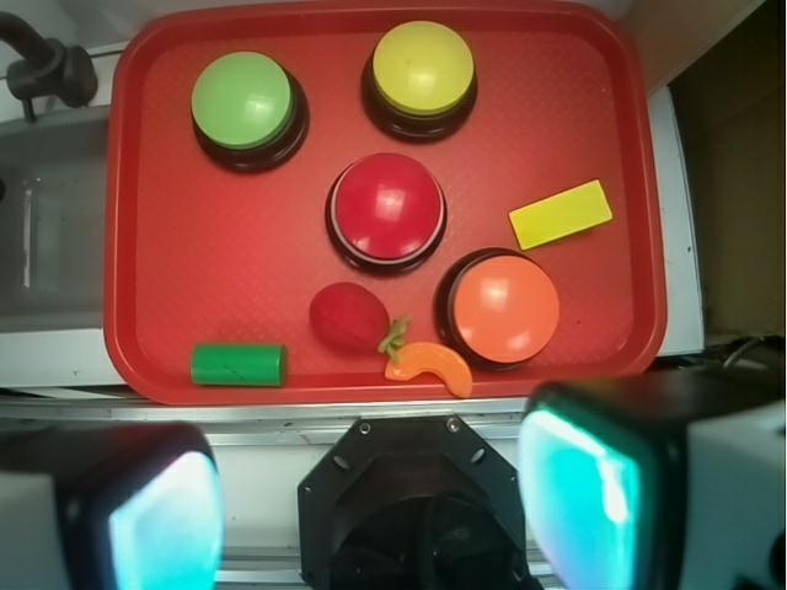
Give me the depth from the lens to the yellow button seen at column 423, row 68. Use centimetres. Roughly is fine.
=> About 27 cm
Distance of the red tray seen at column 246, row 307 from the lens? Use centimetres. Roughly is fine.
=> About 29 cm
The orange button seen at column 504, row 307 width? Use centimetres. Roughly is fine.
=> About 7 cm
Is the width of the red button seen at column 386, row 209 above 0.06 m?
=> Yes
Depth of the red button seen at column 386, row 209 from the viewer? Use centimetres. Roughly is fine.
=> About 26 cm
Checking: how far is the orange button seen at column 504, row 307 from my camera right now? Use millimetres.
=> About 264 mm
